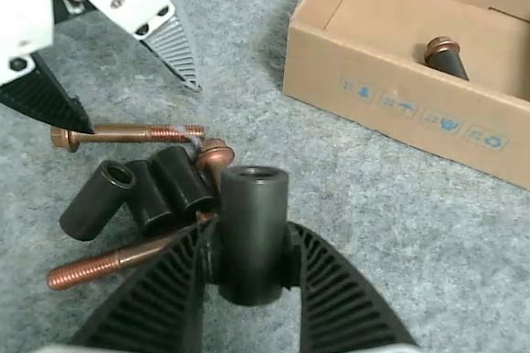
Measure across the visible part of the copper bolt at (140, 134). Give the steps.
Physical size ≈ 7.3 cm
Opposite edges: (52, 140), (204, 131)
Apparent size = √((204 − 52)² + (140 − 131)²) = 152 px
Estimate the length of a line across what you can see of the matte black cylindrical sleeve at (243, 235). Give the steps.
Physical size ≈ 1.9 cm
Opposite edges: (219, 235), (285, 237)
Apparent size = √((285 − 219)² + (237 − 235)²) = 66 px
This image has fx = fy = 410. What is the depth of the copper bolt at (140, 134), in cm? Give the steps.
Depth = focal length × physical size / apparent size = 410 × 7.3 / 152 = 19.7 cm
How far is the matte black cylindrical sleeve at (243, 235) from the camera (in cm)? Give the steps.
Depth = focal length × physical size / apparent size = 410 × 1.9 / 66 = 11.8 cm
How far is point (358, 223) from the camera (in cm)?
19.8
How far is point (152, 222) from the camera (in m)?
0.178
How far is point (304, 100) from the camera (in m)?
0.237
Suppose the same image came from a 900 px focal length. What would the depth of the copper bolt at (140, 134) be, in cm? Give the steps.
Depth = focal length × physical size / apparent size = 900 × 7.3 / 152 = 43.2 cm
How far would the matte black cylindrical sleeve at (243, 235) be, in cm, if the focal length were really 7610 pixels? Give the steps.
Depth = focal length × physical size / apparent size = 7610 × 1.9 / 66 = 219.1 cm
